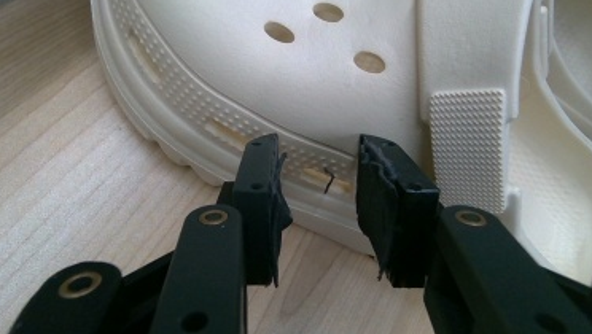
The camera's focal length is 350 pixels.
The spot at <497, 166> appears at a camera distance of 9 cm.
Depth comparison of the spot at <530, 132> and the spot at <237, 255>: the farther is the spot at <530, 132>.
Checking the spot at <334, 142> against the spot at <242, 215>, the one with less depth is the spot at <242, 215>.
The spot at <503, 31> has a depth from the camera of 8 cm.
